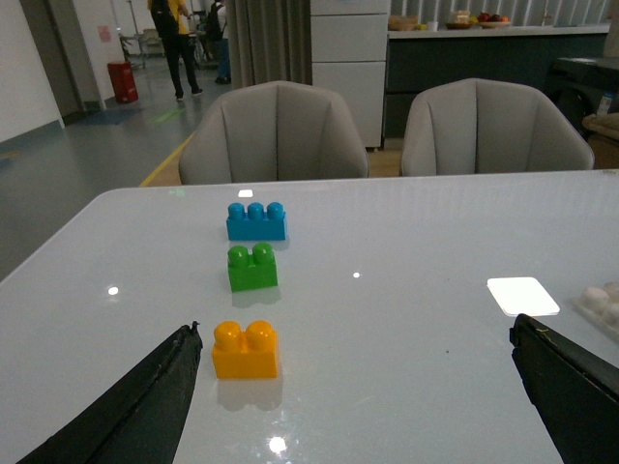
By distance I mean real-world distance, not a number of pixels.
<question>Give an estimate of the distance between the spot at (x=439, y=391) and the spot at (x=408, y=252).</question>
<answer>10.1 inches</answer>
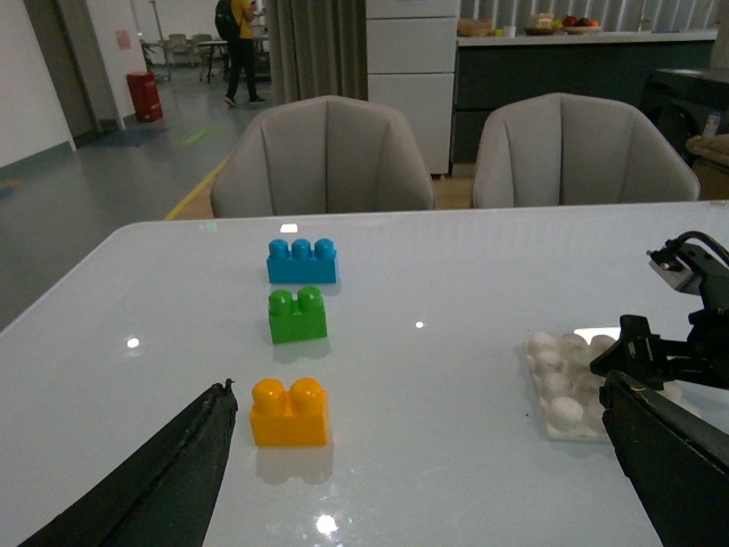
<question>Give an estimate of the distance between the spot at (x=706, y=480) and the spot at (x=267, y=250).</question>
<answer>28.4 inches</answer>
